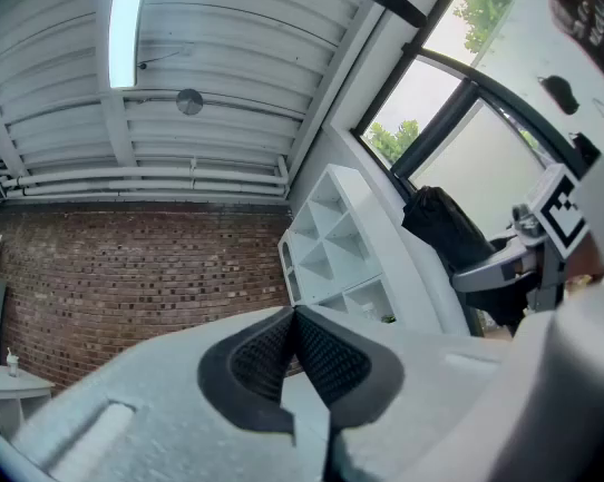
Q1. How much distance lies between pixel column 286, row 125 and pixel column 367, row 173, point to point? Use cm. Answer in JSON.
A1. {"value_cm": 107.4}

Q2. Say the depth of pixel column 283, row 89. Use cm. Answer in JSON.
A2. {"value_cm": 117.7}

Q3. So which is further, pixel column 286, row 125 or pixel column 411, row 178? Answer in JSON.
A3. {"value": "pixel column 286, row 125"}

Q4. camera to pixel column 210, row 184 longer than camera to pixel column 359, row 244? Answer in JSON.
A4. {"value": true}

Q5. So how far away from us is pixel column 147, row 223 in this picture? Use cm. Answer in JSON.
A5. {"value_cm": 127.6}

